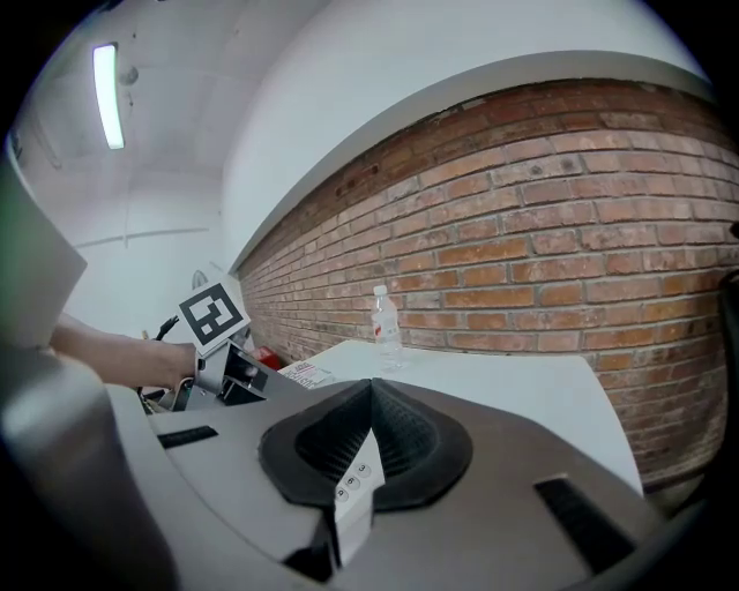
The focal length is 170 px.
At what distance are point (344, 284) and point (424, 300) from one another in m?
0.349

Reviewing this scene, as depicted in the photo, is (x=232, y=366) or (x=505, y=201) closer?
(x=232, y=366)

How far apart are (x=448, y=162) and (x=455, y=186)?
0.076m

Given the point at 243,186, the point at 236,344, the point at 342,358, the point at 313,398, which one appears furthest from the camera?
the point at 243,186

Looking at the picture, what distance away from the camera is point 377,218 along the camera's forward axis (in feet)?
1.872

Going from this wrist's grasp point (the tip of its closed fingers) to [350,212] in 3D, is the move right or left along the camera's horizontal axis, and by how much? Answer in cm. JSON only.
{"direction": "left", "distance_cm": 7.2}

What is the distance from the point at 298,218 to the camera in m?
0.883

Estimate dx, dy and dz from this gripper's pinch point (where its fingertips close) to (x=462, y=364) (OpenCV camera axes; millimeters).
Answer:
(246, 130, 301)

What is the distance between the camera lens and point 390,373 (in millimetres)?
436

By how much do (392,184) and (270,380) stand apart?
1.956 ft

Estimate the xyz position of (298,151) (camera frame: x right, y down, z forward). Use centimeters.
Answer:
(-29.5, -58.2, 56.6)

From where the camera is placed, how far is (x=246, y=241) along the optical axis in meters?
1.155

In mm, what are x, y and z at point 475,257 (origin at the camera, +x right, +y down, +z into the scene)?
(267, -93, 404)

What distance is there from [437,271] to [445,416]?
1.493 feet

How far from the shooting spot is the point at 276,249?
1127 mm

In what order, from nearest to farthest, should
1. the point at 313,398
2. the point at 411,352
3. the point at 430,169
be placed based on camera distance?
the point at 313,398
the point at 430,169
the point at 411,352

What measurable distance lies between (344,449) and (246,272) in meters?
2.297

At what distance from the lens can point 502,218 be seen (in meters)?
0.343

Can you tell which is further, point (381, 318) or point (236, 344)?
point (381, 318)

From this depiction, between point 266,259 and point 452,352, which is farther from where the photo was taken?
point 266,259

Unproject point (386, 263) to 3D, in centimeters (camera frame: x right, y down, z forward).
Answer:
(5.2, -10.2, 57.8)

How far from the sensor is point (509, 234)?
0.341m

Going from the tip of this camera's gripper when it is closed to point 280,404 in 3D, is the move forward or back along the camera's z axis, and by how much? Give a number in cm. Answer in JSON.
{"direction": "back", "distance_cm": 3.4}

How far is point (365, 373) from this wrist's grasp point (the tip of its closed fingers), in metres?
0.391

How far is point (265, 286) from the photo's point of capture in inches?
55.83

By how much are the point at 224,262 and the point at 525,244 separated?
3.105 meters

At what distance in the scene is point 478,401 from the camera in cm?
27.0
